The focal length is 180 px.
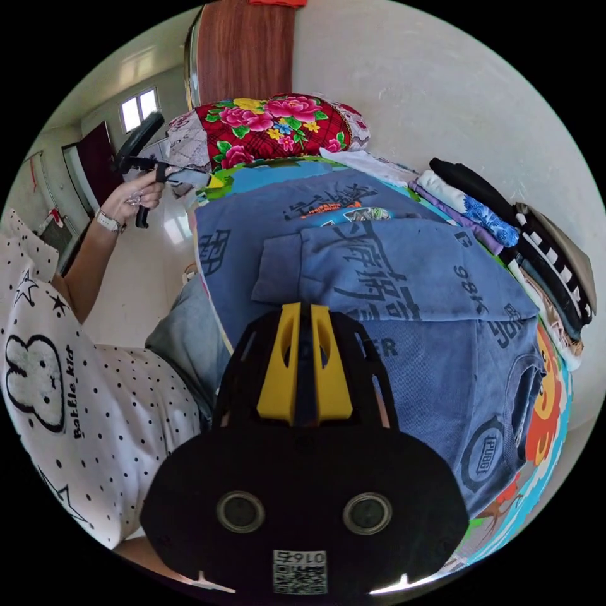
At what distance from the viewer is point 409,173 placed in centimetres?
67.3

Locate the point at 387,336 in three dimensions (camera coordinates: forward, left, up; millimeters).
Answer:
(195, -97, -33)

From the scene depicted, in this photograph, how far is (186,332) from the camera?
1.182 ft

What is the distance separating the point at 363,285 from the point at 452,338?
147 millimetres

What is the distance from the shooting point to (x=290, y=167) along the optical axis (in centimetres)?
54.2

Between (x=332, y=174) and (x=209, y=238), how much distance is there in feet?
1.549

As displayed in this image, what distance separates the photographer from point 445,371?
0.557 feet

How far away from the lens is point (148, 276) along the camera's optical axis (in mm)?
1103

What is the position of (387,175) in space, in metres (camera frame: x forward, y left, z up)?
(0.567, -0.344, 0.553)

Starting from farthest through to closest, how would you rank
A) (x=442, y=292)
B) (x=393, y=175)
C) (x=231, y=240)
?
(x=393, y=175)
(x=231, y=240)
(x=442, y=292)

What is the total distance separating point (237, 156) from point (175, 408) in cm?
80.8

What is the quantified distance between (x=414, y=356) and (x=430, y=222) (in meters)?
0.309

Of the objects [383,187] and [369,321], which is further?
[383,187]

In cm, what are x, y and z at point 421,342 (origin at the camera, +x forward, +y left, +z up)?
(18.9, -14.4, -4.2)

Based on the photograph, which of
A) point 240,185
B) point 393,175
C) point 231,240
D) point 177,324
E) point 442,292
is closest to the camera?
point 442,292

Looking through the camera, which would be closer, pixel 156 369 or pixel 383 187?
pixel 156 369

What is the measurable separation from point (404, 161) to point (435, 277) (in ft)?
3.235

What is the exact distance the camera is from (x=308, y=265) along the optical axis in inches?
9.71

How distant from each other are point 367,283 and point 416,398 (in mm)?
155

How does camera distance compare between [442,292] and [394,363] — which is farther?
[442,292]

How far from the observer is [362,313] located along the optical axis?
0.676 feet

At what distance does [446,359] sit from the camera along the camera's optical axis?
0.581 feet

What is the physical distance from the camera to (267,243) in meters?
0.281
